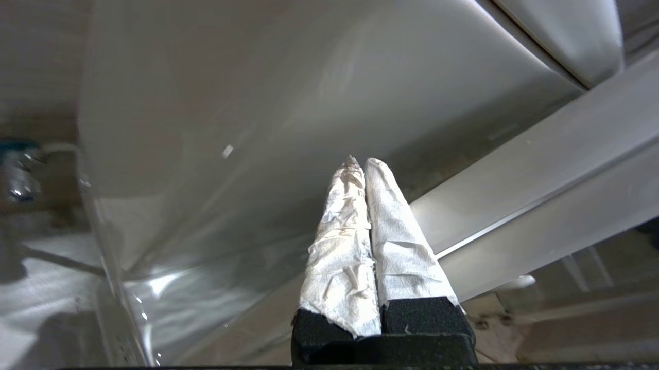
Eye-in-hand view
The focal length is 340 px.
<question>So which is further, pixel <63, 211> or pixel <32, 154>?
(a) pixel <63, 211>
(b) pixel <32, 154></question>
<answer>a</answer>
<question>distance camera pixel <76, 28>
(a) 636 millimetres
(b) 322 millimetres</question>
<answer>b</answer>
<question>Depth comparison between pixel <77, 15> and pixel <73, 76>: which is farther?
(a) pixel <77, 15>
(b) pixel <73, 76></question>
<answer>b</answer>
